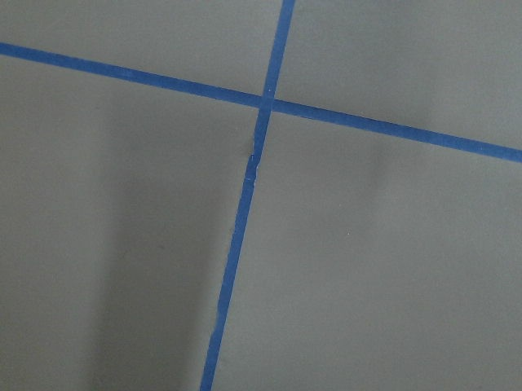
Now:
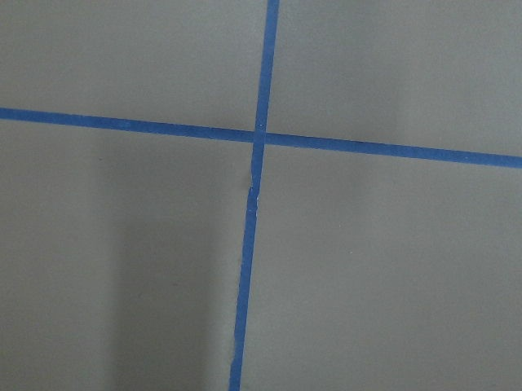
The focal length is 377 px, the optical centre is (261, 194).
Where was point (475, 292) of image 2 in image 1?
[472, 289]
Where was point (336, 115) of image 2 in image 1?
[350, 88]
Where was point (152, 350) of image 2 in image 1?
[132, 312]
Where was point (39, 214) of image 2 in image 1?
[28, 158]
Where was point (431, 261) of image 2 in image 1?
[431, 253]
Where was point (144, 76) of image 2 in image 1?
[153, 24]
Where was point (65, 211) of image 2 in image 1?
[56, 158]
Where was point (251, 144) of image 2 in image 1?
[257, 109]
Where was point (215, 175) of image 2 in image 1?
[216, 138]
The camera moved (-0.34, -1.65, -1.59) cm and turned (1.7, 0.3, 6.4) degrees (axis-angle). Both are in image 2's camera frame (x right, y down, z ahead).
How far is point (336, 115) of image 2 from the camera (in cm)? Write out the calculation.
In image 1: (350, 88)
Lens distortion: small
Corrected for the turn = (350, 88) rotated by (-1.7, -0.3, -6.4) degrees = (336, 91)
Shift in y = 91 − 115 = -24 px
Pixels from centre = 91 − 194 = -103 px
Depth = (focal length × move down − pixels from centre × move ahead) ÷ shift = (377 × (-1.65) − (-103) × (-1.59)) ÷ (-24) = (-622.05 − 163.77) ÷ (-24) = -785.82 ÷ (-24) = 32.7 cm
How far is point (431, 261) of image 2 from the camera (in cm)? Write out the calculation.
In image 1: (431, 253)
Lens distortion: small
Corrected for the turn = (431, 253) rotated by (-1.7, -0.3, -6.4) degrees = (436, 245)
Shift in y = 245 − 261 = -16 px
Pixels from centre = 245 − 194 = 51 px
Depth = (focal length × move down − pixels from centre × move ahead) ÷ shift = (377 × (-1.65) − 51 × (-1.59)) ÷ (-16) = (-622.05 − (-81.09)) ÷ (-16) = -540.96 ÷ (-16) = 33.8 cm
